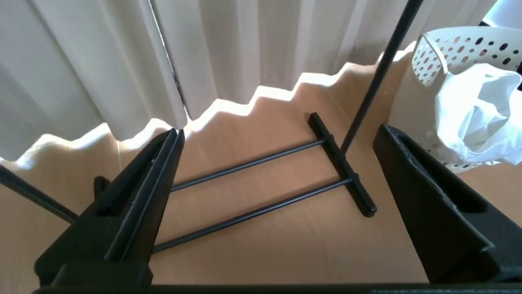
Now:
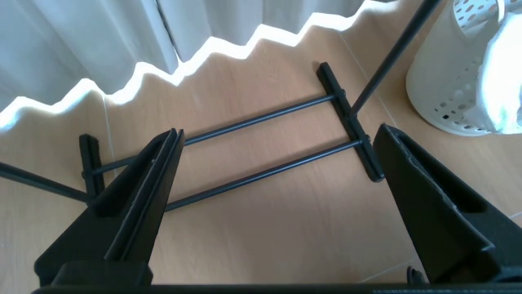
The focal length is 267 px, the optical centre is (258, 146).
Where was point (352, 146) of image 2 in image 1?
[343, 184]
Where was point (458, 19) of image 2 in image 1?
[418, 73]
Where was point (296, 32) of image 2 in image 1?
[290, 89]
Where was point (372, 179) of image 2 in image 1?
[364, 214]
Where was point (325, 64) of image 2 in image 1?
[315, 113]
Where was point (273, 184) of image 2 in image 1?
[272, 221]
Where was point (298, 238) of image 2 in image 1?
[297, 272]
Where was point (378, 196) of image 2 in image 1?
[371, 230]
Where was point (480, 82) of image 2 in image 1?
[441, 121]
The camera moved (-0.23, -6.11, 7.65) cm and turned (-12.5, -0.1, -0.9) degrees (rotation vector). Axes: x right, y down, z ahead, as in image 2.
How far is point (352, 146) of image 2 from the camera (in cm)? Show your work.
Match in image 1: (343, 184)
Lens distortion: small
Without the rotation = (343, 184) rotated by (12.5, 0.1, 0.9) degrees = (343, 127)
Shift in y = 127 - 146 = -19 px
Pixels from centre = 127 - 146 = -19 px
Depth = (focal length * move down - pixels from centre * move ahead) / shift = (267 * (-6.11) - (-19) * 7.65) / (-19) = (-1631.37 - (-145.35)) / (-19) = -1486.02 / (-19) = 78.2 cm
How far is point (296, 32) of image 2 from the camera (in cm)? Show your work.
Match in image 1: (290, 89)
Lens distortion: small
Without the rotation = (290, 89) rotated by (12.5, 0.1, 0.9) degrees = (294, 25)
Shift in y = 25 - 32 = -7 px, too small to triangulate
Estimated depth ~ 90.9 cm
